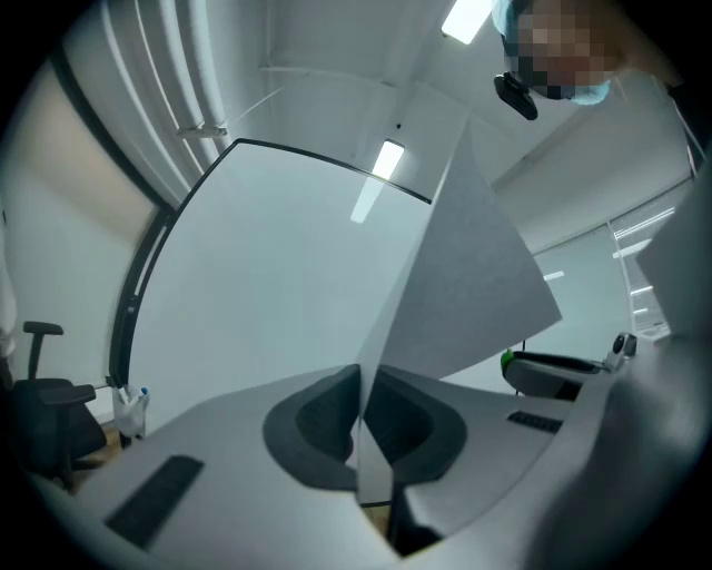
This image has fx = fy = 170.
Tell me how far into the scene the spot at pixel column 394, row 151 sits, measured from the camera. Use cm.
Roughly 136.5 cm
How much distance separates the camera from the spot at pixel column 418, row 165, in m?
Roughly 1.882 m
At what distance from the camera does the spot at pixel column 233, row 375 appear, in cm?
Roughly 25.6 cm
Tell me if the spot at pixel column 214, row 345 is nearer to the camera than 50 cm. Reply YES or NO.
YES
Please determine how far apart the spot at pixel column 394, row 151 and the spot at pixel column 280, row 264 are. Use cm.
Roughly 169.9 cm
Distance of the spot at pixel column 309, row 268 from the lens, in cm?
Roughly 34.3 cm
